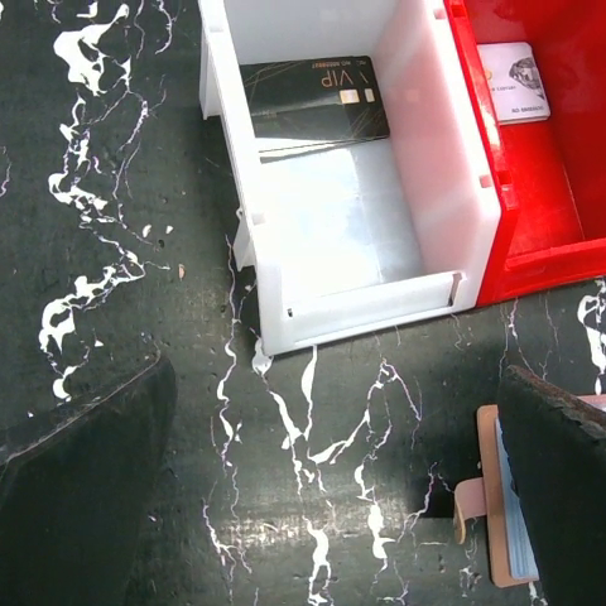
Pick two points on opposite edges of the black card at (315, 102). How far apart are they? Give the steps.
Physical span ≈ 5.5 cm
Edge pixels: (307, 60), (324, 148)
Apparent span = √((324 - 307)² + (148 - 60)²) = 90 px
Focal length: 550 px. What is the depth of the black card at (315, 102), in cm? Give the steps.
Distance from the camera = focal length · physical span / apparent span = 550 · 5.5 / 90 = 33.6 cm
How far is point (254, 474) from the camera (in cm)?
29.0
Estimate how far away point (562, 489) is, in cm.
10.6
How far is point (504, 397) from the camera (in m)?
0.146
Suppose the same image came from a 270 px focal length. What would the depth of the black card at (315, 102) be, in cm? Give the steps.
Distance from the camera = focal length · physical span / apparent span = 270 · 5.5 / 90 = 16.5 cm
